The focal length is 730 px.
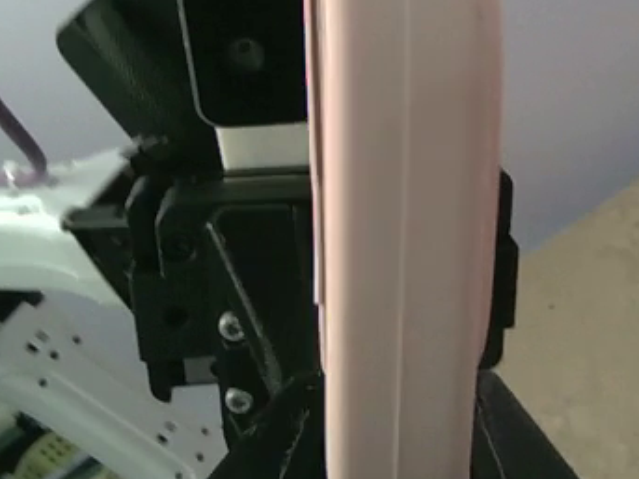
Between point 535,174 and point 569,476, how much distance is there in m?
0.738

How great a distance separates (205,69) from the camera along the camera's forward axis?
16.1 centimetres

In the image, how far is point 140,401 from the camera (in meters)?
0.517

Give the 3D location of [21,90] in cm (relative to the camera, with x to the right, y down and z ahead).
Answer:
(-29.3, -14.8, 73.6)

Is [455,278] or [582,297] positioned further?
[582,297]

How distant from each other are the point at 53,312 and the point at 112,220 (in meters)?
0.215

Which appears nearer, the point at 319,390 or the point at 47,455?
the point at 319,390

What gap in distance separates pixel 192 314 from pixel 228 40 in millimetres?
72

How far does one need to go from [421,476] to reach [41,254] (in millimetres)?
321

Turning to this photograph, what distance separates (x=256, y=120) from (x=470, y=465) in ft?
0.372

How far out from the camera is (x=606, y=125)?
734mm

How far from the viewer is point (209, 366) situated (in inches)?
7.98

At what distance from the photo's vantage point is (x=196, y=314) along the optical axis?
0.630 ft

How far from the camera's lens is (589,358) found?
0.595m

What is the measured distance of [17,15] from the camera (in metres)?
0.699

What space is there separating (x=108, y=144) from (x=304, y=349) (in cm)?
64.1

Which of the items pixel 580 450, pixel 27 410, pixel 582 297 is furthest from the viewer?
pixel 582 297

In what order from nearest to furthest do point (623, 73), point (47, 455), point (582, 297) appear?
point (582, 297)
point (623, 73)
point (47, 455)

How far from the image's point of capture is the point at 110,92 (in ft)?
0.868

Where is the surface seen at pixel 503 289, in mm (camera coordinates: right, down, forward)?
(53, 14, 210)

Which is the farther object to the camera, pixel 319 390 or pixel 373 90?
pixel 319 390

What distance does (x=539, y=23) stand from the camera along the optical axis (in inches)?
27.05

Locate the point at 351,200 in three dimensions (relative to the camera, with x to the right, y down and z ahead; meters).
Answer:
(0.003, -0.003, 0.057)
